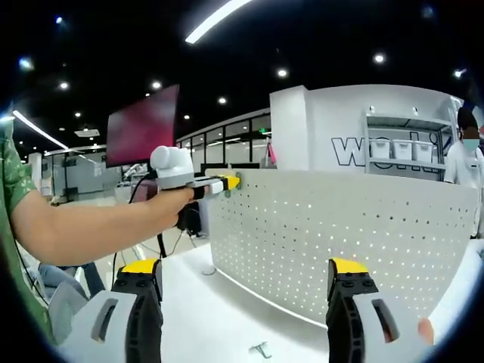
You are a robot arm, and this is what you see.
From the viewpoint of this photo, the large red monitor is 647 mm away.
